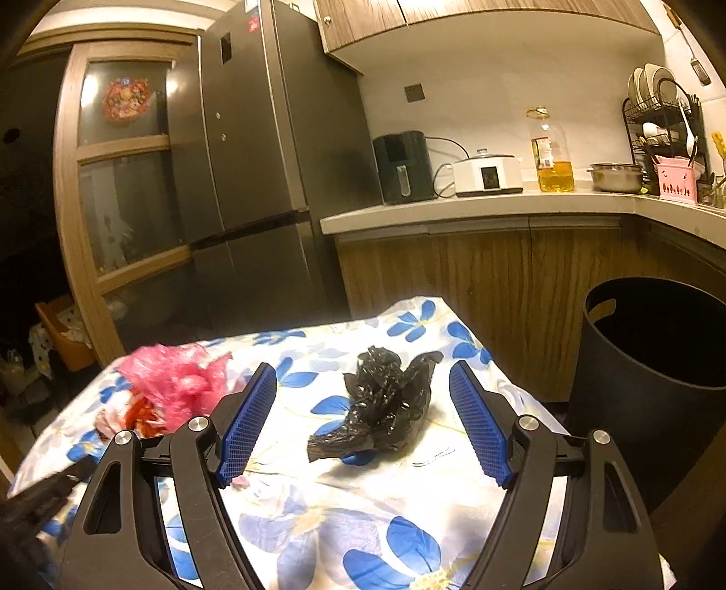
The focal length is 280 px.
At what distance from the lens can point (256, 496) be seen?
163mm

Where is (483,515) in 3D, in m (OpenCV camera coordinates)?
(0.078, 0.140, 0.126)

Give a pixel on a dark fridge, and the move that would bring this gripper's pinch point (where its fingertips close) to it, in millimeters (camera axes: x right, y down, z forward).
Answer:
(272,182), offset (-273, -390, 652)

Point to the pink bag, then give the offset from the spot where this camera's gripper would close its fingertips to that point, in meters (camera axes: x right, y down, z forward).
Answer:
(182, 381), offset (-0.149, 0.033, 0.061)

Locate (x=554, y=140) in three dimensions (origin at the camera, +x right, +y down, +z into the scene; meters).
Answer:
(0.717, -0.585, 0.734)

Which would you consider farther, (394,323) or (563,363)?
(563,363)

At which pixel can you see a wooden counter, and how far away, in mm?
(477,209), 678 mm

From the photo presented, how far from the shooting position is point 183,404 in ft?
0.61

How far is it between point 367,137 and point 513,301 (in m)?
1.02

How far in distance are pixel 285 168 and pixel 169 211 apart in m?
0.83

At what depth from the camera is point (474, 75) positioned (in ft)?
2.98

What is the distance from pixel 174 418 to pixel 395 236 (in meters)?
0.75

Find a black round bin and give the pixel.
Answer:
(654, 372)

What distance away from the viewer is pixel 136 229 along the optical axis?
0.96 m

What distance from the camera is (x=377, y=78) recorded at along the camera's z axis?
1.10 meters

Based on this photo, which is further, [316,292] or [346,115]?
[346,115]

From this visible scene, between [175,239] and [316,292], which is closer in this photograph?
[316,292]

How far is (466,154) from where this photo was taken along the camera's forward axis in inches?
42.42

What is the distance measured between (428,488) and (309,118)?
3.381ft

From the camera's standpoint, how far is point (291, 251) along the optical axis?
0.85 meters

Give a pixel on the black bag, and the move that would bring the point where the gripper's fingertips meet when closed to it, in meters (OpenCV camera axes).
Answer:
(386, 404), offset (0.017, 0.041, 0.064)

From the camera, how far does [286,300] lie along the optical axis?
94.1 centimetres
